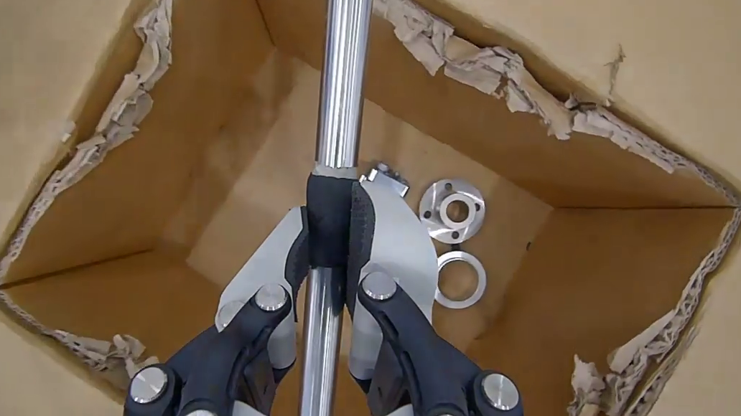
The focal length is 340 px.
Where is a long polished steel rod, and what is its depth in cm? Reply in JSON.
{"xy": [352, 36], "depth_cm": 10.7}
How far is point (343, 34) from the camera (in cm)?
10.7
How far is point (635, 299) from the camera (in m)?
0.17
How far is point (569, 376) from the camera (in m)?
0.19
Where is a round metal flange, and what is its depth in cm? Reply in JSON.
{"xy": [454, 210], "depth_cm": 30.3}
